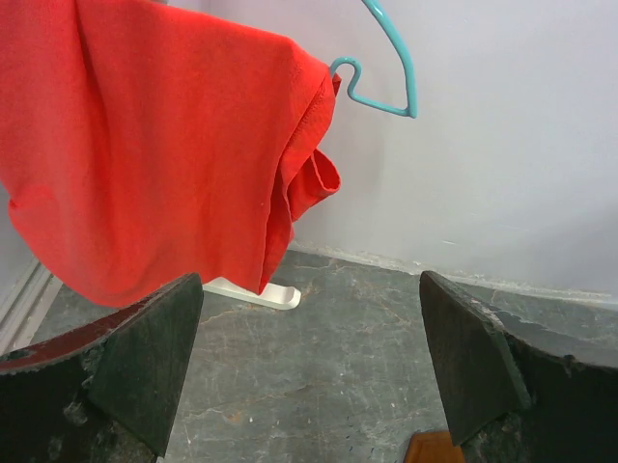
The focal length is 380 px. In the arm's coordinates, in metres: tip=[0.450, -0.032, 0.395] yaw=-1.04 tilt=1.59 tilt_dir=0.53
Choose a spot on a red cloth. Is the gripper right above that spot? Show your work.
Red cloth: at (164, 127)
Going straight down, the gripper lands at: (234, 457)
Error right in the picture ≈ -0.099 m
Error up in the picture ≈ 0.168 m
Picture right, in the arm's axes = (cos(yaw), sin(yaw)) = (cos(-1.04), sin(-1.04)) = (0.506, -0.862)
Picture up, in the arm's axes = (-sin(yaw), cos(yaw)) = (0.862, 0.506)
Move = error right × picture right + error up × picture up = -0.099 × (0.506, -0.862) + 0.168 × (0.862, 0.506) = (0.095, 0.170) m
Goal = tip + move = (0.450, -0.032) + (0.095, 0.170) = (0.545, 0.138) m
Distance to move = √(0.095² + 0.170²) = 0.195 m
Lined up (within 0.02 m)? 0.195 ≥ 0.02, so no
